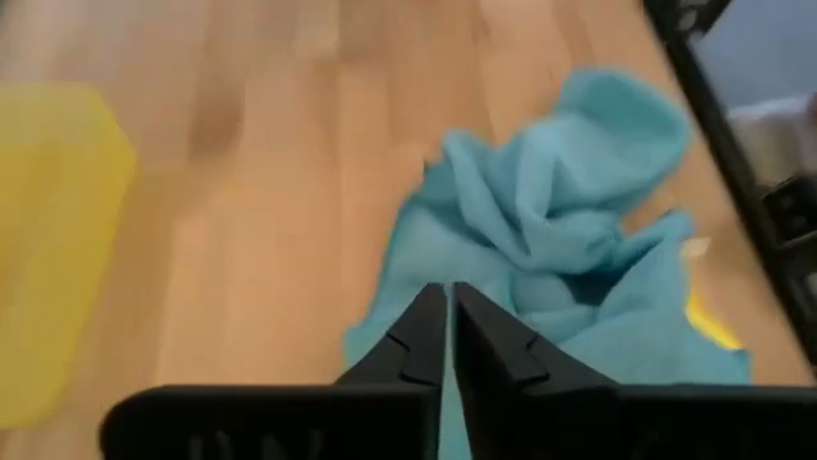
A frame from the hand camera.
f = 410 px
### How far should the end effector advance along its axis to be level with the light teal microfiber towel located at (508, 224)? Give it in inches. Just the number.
6.4

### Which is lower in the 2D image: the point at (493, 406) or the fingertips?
the point at (493, 406)

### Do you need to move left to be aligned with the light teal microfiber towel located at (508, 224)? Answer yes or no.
no

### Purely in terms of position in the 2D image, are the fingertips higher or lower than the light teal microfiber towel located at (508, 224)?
lower

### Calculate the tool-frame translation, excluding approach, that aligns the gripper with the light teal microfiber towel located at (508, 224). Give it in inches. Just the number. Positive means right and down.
[2.1, 1.3]

